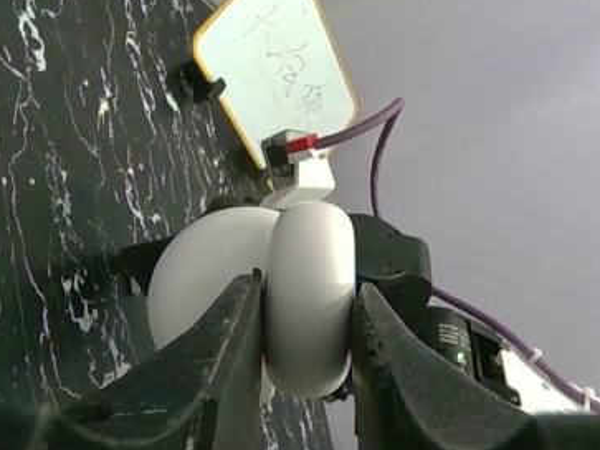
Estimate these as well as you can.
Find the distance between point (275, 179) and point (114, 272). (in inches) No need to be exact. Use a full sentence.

The direct distance between point (275, 179) and point (114, 272) works out to 6 inches.

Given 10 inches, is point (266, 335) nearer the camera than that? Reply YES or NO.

YES

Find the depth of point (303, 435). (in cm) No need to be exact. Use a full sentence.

The z-distance from the camera to point (303, 435) is 83 centimeters.

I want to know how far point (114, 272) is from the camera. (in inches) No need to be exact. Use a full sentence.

The estimated depth of point (114, 272) from the camera is 20 inches.

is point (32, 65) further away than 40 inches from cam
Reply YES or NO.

NO

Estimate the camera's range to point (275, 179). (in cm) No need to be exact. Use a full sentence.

From the viewpoint of this photo, point (275, 179) is 43 centimeters away.

